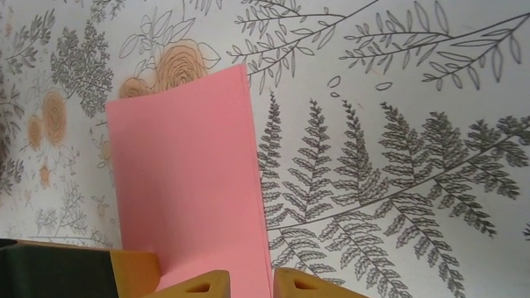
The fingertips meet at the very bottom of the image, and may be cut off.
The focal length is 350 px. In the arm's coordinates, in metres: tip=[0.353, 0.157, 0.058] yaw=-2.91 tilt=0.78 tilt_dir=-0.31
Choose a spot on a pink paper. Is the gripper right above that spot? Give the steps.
Pink paper: pixel (183, 144)
Where the gripper would land: (328, 245)
Error right in the image: about -0.077 m
Error up in the image: about 0.036 m
Image right, in the arm's axes = (cos(yaw), sin(yaw)) = (cos(-2.91), sin(-2.91)) = (-0.973, -0.230)
Image up, in the arm's axes = (-sin(yaw), cos(yaw)) = (0.230, -0.973)
Move = error right * image right + error up * image up = -0.077 * (-0.973, -0.230) + 0.036 * (0.230, -0.973) = (0.083, -0.017) m
Goal = tip + move = (0.353, 0.157) + (0.083, -0.017) = (0.436, 0.140) m
Length of the move = sqrt(0.083^2 + (-0.017)^2) = 0.085 m
Lined up (within 0.02 m)? 0.085 >= 0.02, so no
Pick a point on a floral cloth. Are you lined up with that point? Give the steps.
Floral cloth: pixel (384, 56)
Where the gripper would land: (328, 245)
Error right in the image: about 0.020 m
Error up in the image: about 0.065 m
Image right, in the arm's axes = (cos(yaw), sin(yaw)) = (cos(-2.91), sin(-2.91)) = (-0.973, -0.230)
Image up, in the arm's axes = (-sin(yaw), cos(yaw)) = (0.230, -0.973)
Move = error right * image right + error up * image up = 0.020 * (-0.973, -0.230) + 0.065 * (0.230, -0.973) = (-0.005, -0.068) m
Goal = tip + move = (0.353, 0.157) + (-0.005, -0.068) = (0.348, 0.089) m
Length of the move = sqrt((-0.005)^2 + (-0.068)^2) = 0.068 m
Lined up (within 0.02 m)? 0.068 >= 0.02, so no
